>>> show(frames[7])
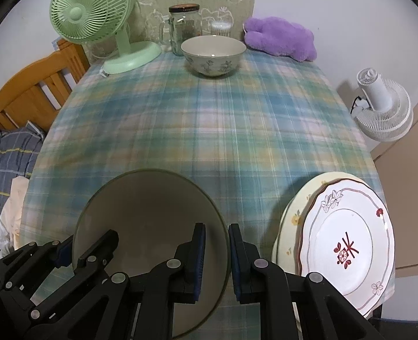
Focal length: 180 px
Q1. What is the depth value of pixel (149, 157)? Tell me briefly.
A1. Its depth is about 24.5 centimeters.

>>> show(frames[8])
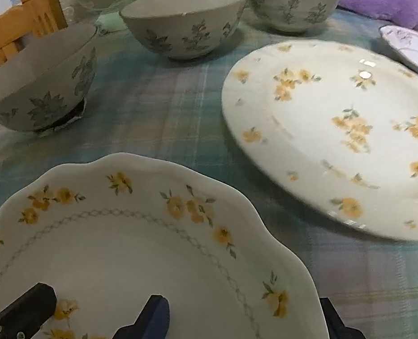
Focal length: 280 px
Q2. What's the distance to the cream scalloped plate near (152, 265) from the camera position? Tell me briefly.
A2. The depth is 12.4 centimeters.

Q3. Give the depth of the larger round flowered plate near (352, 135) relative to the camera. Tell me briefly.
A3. Close to 18.5 centimeters.

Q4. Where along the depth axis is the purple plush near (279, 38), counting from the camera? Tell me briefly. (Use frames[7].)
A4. Estimated at 36.4 centimeters.

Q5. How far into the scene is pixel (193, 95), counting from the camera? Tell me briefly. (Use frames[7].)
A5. The depth is 30.8 centimeters.

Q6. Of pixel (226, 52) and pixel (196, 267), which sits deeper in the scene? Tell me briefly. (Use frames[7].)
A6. It would be pixel (226, 52).

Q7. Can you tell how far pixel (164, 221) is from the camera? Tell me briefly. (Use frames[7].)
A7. Its depth is about 14.8 centimeters.

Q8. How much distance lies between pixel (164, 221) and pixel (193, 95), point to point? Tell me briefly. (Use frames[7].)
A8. Approximately 24.2 centimeters.

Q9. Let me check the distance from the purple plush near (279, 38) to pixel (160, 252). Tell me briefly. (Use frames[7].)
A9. It's about 54.3 centimeters.

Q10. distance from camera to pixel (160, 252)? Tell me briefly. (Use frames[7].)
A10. The camera is 15.0 centimeters from pixel (160, 252).

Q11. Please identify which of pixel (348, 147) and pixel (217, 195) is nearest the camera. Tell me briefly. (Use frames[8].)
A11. Pixel (217, 195), by the look of it.

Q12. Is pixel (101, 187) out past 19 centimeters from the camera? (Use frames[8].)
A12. no

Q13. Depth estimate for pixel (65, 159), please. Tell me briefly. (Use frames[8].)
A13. I'd estimate 20.5 centimeters.

